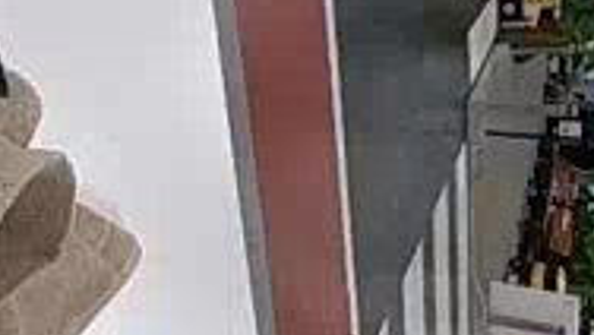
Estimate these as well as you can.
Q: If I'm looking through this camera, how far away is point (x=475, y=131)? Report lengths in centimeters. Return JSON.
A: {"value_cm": 679.4}
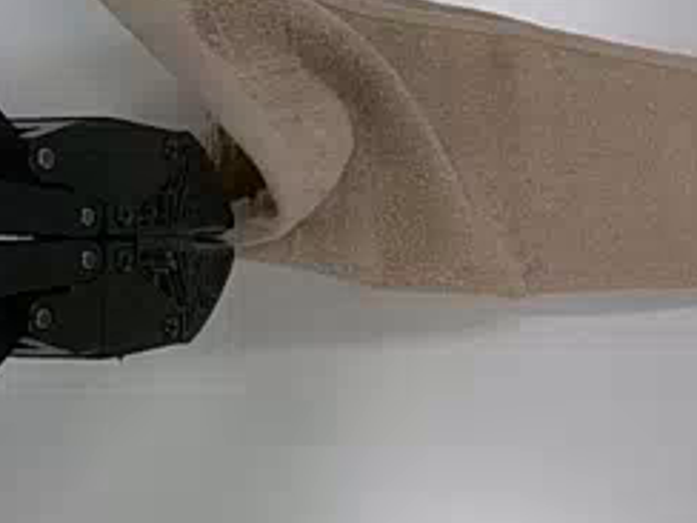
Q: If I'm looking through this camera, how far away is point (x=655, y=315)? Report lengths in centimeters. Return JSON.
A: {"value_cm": 39.3}
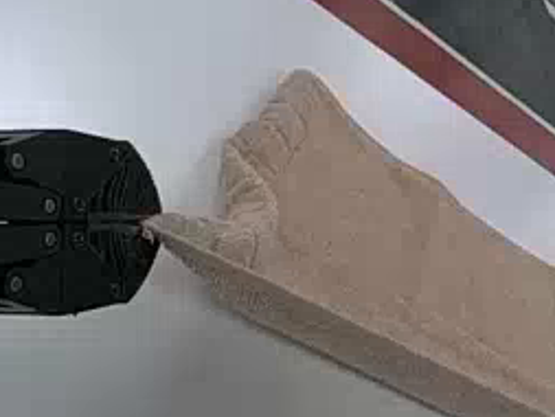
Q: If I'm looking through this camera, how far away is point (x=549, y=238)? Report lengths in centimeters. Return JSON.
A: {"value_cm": 55.2}
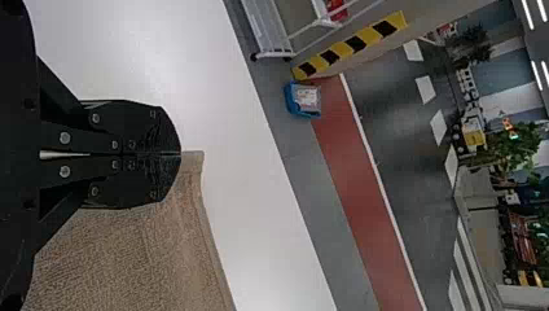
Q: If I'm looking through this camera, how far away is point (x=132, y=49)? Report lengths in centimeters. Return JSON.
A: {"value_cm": 28.9}
